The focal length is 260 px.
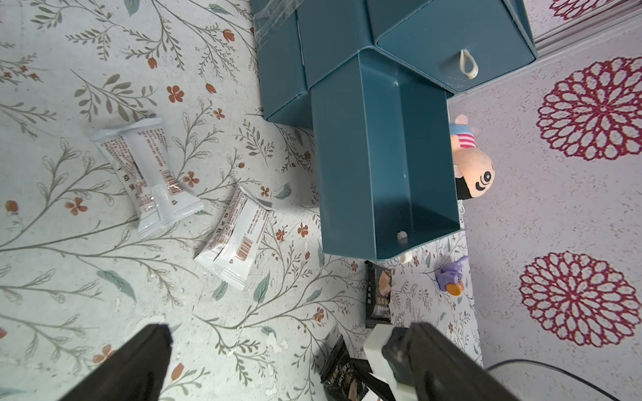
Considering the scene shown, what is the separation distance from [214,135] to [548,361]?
789 millimetres

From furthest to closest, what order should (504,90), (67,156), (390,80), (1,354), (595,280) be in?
(504,90) > (595,280) > (390,80) > (67,156) > (1,354)

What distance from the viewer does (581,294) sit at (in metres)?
0.605

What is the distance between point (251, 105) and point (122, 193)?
15.9cm

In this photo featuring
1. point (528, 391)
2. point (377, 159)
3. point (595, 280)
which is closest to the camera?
point (377, 159)

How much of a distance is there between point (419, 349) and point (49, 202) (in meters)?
0.234

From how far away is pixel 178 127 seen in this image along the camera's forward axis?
0.233m

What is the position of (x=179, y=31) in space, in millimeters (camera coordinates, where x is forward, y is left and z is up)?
(247, 143, 160)

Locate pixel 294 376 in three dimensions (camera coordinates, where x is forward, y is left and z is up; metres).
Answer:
(0.282, 0.030, -0.171)

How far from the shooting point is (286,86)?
0.271 m

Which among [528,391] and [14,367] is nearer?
[14,367]

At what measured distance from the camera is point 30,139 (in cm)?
16.0

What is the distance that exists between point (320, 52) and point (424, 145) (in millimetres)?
191

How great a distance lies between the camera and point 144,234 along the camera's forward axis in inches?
7.63

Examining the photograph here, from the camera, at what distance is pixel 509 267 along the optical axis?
27.20 inches

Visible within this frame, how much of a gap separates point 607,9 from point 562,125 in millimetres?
225

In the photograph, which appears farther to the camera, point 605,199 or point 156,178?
point 605,199

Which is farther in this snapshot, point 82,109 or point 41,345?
point 82,109

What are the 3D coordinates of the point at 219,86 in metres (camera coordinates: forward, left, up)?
(0.270, 0.110, 0.115)

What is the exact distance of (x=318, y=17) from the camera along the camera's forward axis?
0.237m

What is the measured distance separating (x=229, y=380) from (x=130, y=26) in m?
0.309

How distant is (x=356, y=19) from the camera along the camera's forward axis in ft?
0.685

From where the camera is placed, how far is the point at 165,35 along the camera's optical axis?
0.236 meters
